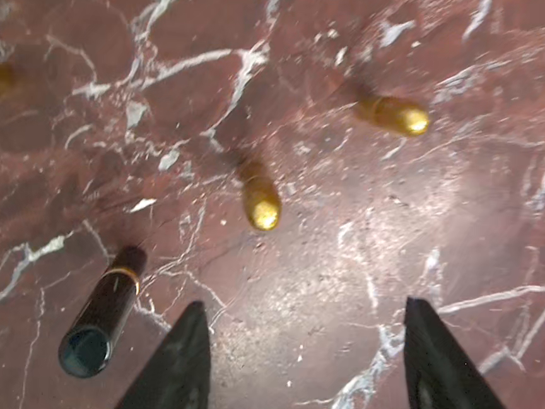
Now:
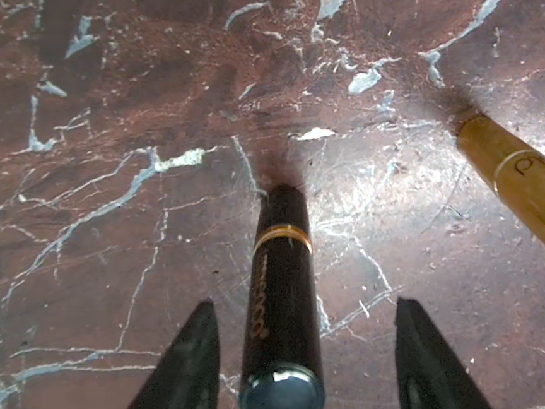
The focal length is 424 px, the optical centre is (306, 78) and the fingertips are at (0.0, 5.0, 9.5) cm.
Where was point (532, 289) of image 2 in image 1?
[327, 278]
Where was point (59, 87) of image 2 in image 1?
out of view
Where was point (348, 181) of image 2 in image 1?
[173, 232]
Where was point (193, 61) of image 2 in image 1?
[46, 175]
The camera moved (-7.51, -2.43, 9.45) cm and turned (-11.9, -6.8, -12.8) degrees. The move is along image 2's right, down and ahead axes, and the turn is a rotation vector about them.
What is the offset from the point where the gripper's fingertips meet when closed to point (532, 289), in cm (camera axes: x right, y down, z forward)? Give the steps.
Match in image 1: (327, 278)
Lens distortion: small
Without the rotation = (327, 278) rotated by (11.9, 6.8, 12.8) degrees = (342, 185)
Disparity in x = 342 - 532 = -190 px
Pixels from centre = 342 - 306 = 36 px
Depth = (focal length * move right - pixels from centre * move ahead) / disparity = (424 * (-7.51) - 36 * 9.45) / (-190) = (-3184.24 - 340.2) / (-190) = -3524.44 / (-190) = 18.5 cm
Right of the camera ~ 9.9 cm
Down from the camera ~ 8.6 cm
From the fingertips = (right, down, depth) - fingertips = (9.9, 8.6, 18.5) - (0.0, 5.0, 9.5) = (9.9, 3.6, 9.0) cm
Would closing now pinch that exact spot? no
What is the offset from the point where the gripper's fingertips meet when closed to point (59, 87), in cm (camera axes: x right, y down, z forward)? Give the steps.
Match in image 1: out of view, so can't triangulate
Depth ~ 15.9 cm
Right of the camera = (x - centre x) * depth / focal length = (59 - 306) * 15.9 / 424 = -9.3 cm
Down from the camera = (y - centre y) * depth / focal length = (87 - 78) * 15.9 / 424 = 0.3 cm
From the fingertips = (right, down, depth) - fingertips = (-9.3, 0.3, 15.9) - (0.0, 5.0, 9.5) = (-9.3, -4.7, 6.4) cm
Would closing now pinch that exact spot? no
